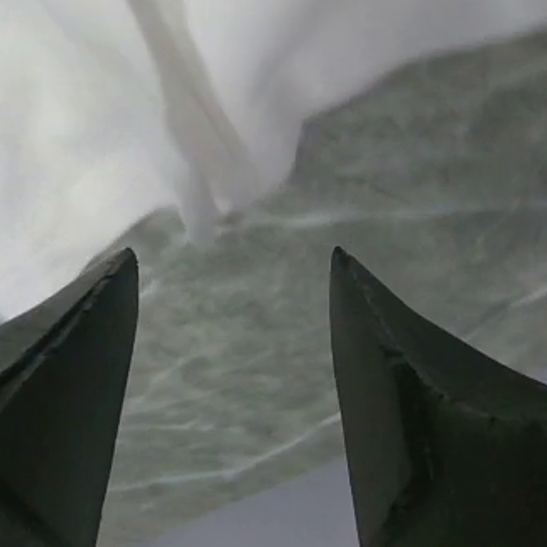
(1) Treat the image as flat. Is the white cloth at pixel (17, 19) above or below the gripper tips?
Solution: above
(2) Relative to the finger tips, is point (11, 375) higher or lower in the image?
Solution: lower
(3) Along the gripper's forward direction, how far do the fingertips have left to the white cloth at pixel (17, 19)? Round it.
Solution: about 2 inches
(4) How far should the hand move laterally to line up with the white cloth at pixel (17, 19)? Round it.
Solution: left: 2 inches
